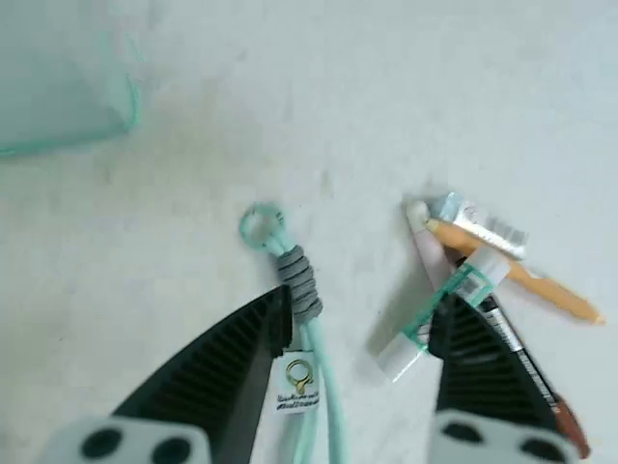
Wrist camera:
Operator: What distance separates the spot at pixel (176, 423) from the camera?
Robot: The camera sees the spot at pixel (176, 423) at a depth of 3.2 inches.
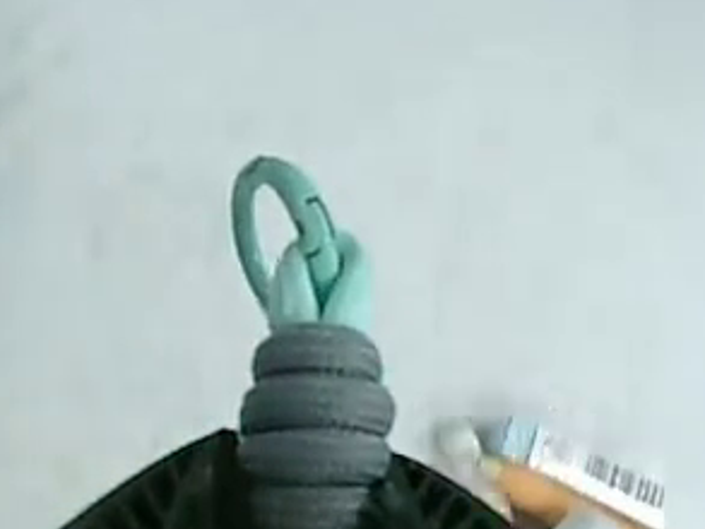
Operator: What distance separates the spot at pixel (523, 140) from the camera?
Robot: The camera sees the spot at pixel (523, 140) at a depth of 16.5 inches.
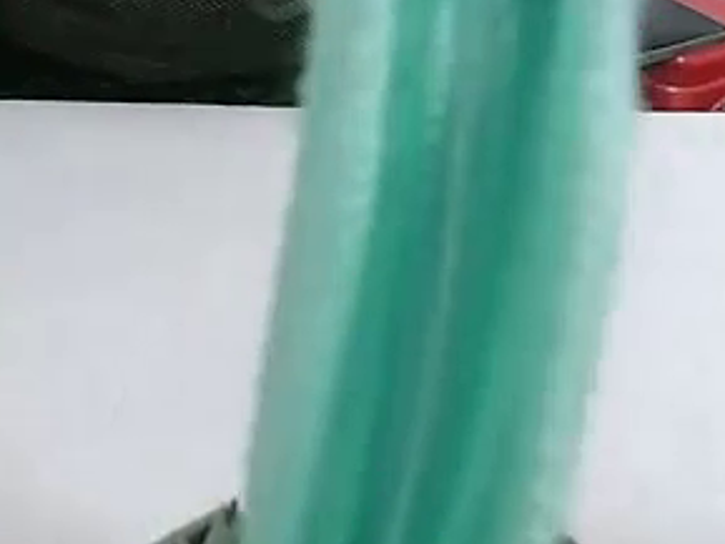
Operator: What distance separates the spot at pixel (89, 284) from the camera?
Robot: The camera sees the spot at pixel (89, 284) at a depth of 15.1 inches.
